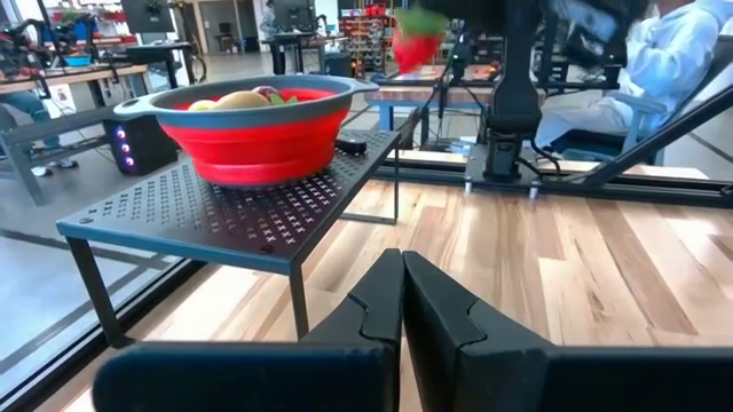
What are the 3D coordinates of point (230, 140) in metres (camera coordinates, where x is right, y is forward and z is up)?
(-0.110, 0.294, 0.055)

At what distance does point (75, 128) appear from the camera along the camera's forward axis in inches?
113.14

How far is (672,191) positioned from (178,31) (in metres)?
4.083

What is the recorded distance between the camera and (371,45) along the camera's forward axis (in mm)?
4676

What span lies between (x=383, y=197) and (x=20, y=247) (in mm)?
2479

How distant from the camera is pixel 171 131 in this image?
30.6cm

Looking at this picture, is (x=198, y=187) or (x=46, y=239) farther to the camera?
(x=46, y=239)

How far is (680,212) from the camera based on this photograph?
0.562 meters

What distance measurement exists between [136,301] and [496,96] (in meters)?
0.566

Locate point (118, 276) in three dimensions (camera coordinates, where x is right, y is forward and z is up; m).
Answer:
(-1.264, 1.856, -0.342)

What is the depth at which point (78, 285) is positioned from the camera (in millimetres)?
1759

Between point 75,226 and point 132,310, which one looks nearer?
point 75,226

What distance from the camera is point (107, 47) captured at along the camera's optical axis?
3.324 m

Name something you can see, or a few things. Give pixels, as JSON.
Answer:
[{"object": "strawberry", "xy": [412, 52]}, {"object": "person", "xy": [676, 57]}]

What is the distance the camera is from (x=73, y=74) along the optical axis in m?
2.734

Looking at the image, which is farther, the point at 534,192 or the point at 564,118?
the point at 564,118

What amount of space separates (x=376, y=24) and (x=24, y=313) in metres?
4.360

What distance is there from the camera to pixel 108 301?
345 millimetres
